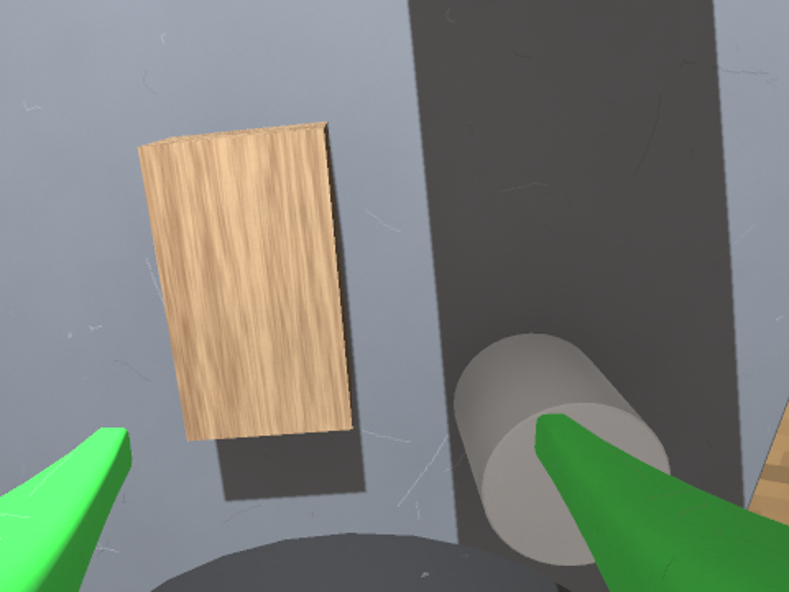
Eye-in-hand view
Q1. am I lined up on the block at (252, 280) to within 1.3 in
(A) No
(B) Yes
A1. B

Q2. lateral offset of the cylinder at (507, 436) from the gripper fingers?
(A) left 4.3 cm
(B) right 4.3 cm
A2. B

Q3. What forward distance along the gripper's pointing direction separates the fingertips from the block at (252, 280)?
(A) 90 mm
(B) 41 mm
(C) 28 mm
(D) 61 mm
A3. D

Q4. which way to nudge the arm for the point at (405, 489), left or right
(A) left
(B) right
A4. B

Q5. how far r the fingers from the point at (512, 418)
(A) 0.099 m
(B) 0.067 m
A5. B

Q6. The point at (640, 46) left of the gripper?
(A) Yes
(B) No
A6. B

